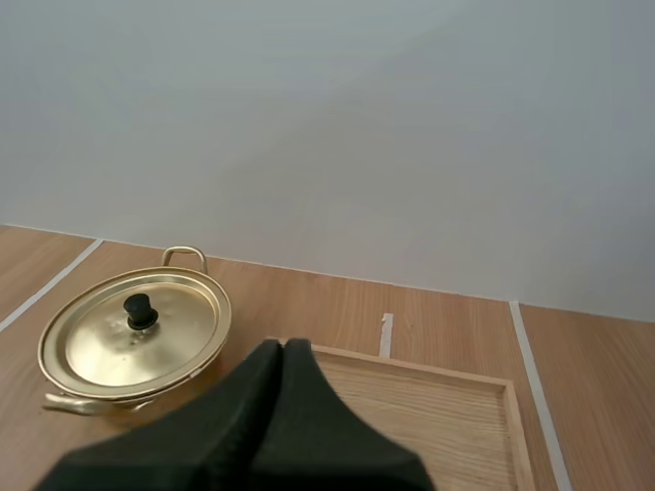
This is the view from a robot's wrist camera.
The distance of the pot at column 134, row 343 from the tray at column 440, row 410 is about 30 centimetres.
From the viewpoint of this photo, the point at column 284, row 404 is 8 centimetres away.
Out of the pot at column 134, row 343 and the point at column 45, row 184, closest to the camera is the pot at column 134, row 343.
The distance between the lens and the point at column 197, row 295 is 43 centimetres.
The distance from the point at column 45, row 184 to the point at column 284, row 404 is 65 centimetres.
